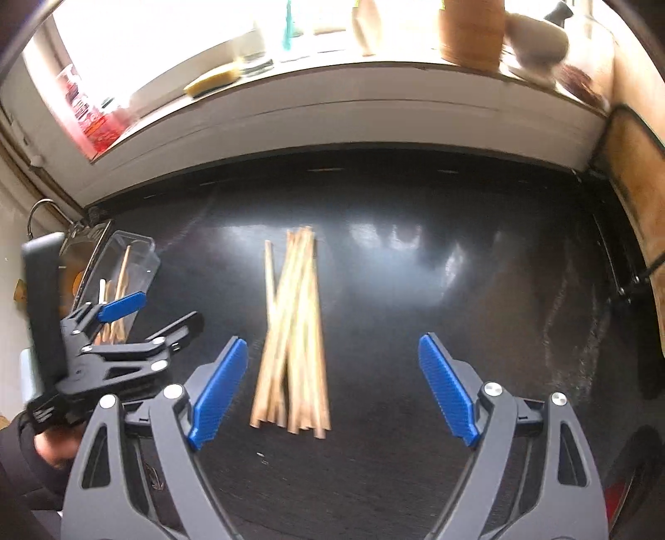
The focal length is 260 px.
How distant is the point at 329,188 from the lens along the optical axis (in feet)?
1.223

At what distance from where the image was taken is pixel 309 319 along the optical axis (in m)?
0.280

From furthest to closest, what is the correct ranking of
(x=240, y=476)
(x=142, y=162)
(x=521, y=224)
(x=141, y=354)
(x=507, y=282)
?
(x=142, y=162), (x=521, y=224), (x=507, y=282), (x=240, y=476), (x=141, y=354)

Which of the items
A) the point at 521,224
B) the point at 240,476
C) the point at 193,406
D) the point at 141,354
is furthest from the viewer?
the point at 521,224

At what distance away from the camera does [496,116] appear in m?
0.256

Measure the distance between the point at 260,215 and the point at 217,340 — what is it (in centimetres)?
19.5

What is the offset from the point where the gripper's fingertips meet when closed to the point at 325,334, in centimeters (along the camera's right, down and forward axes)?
(-1.1, 3.1, 14.4)

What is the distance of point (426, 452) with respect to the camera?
196 millimetres

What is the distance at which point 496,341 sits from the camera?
232 millimetres

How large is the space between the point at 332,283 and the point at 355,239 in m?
0.065

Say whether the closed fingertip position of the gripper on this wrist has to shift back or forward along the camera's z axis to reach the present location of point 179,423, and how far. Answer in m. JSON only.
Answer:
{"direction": "back", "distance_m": 0.073}

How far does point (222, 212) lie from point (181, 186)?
7.15 inches

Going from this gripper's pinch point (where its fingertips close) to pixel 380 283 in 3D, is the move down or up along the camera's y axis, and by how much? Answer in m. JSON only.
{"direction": "up", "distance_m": 0.024}

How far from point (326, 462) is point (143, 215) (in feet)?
1.983

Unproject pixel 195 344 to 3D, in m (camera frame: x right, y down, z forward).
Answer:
(-0.184, 0.095, 0.293)

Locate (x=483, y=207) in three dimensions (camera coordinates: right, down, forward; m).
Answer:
(0.213, -0.093, 0.312)

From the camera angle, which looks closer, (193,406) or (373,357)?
(193,406)

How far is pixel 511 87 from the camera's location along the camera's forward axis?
0.679 feet

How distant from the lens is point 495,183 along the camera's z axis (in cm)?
32.8

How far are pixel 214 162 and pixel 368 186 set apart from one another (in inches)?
11.55

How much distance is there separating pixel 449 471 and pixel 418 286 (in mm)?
212

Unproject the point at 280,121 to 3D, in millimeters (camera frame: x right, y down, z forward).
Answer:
(-82, -231, 335)

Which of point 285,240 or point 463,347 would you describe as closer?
point 463,347

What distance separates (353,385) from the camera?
0.798ft

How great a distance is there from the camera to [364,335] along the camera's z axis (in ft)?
0.872

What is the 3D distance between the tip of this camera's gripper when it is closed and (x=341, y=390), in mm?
142

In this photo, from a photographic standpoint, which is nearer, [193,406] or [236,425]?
[193,406]
